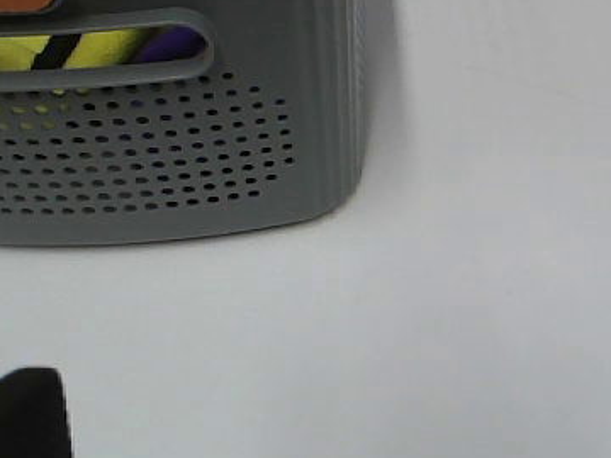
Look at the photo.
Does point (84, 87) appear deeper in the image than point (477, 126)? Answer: Nope
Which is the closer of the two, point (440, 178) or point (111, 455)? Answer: Point (111, 455)
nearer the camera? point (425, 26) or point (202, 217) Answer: Point (202, 217)
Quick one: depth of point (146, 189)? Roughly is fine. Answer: Approx. 40 centimetres
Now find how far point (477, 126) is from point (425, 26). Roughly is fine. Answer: Approx. 10 centimetres
